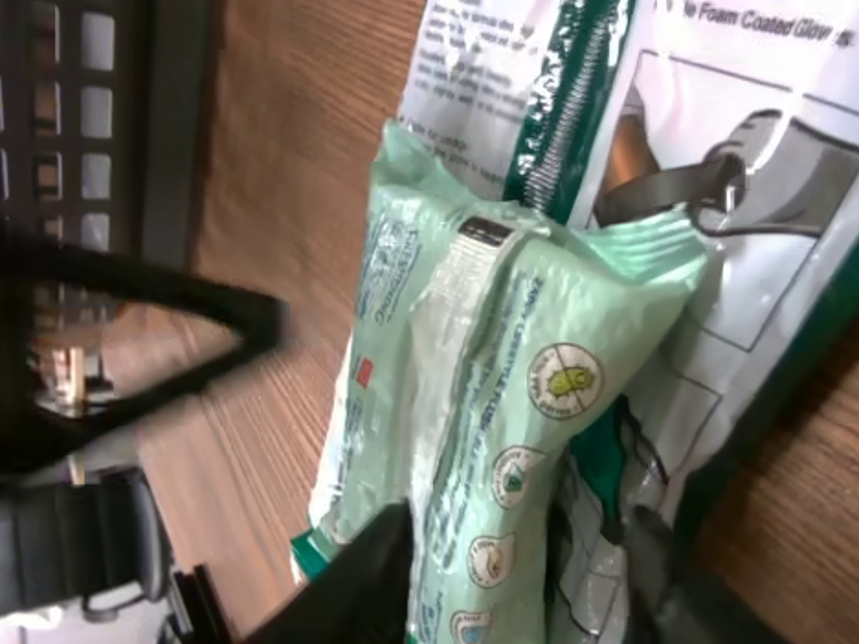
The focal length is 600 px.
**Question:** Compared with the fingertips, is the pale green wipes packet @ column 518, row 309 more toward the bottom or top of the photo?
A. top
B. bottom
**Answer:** A

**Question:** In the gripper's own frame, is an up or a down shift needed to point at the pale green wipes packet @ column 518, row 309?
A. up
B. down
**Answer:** A

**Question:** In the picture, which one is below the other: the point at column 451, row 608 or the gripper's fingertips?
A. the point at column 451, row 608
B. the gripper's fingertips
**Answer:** A

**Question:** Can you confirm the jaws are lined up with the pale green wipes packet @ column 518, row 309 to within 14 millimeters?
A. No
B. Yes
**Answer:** A

